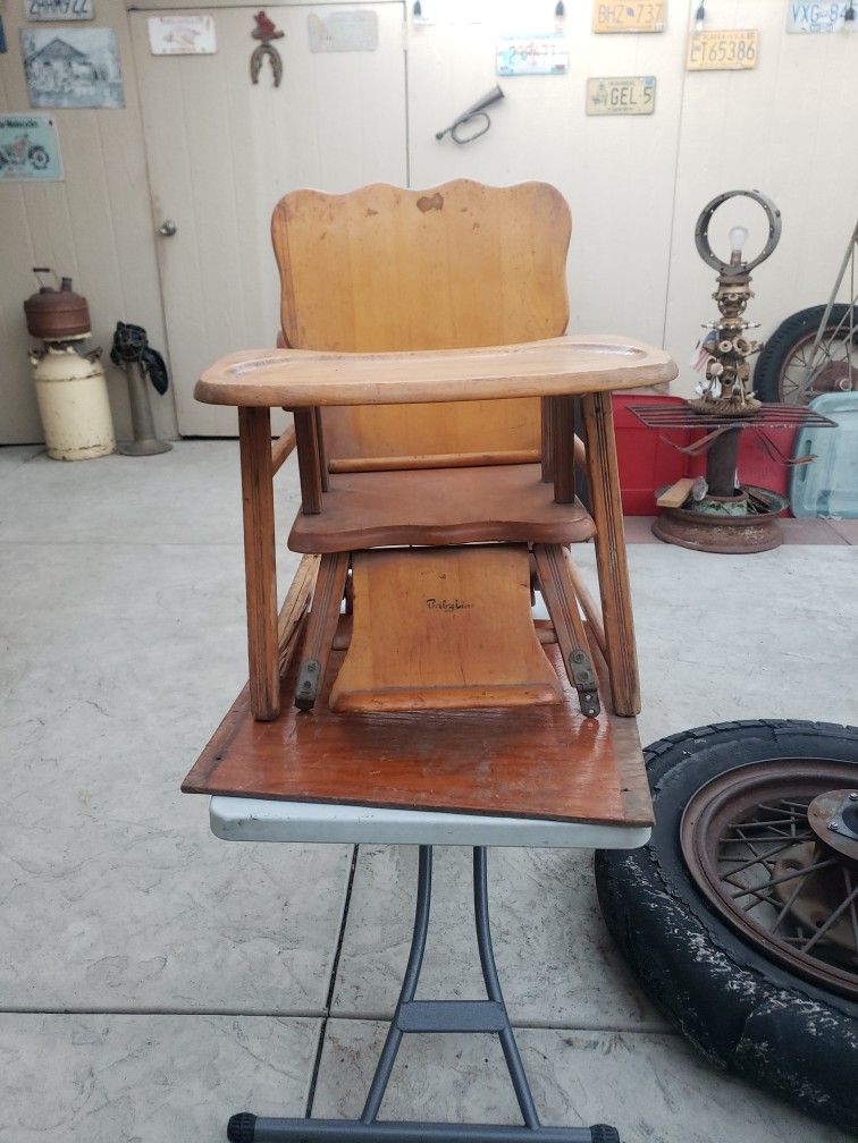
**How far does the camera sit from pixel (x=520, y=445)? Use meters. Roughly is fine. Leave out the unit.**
2.9

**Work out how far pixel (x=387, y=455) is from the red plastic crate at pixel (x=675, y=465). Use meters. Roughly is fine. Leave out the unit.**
1.9

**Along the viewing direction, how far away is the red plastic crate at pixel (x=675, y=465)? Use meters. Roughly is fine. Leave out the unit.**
4.6

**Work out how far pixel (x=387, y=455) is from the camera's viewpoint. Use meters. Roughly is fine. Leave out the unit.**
3.0

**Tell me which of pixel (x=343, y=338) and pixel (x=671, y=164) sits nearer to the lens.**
pixel (x=343, y=338)

